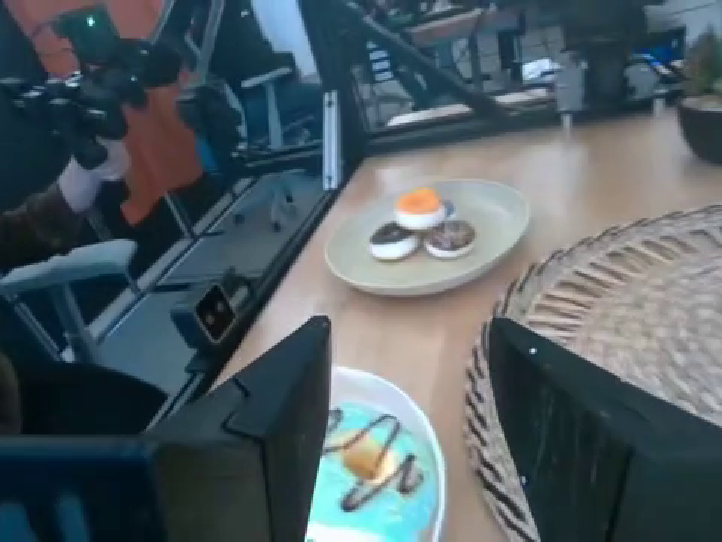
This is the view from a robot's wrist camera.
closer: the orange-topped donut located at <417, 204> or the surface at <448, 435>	surface at <448, 435>
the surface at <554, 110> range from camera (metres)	0.661
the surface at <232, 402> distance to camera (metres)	0.070
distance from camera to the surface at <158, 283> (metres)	2.188
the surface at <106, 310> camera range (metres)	1.948
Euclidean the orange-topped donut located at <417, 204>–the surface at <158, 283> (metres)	1.983
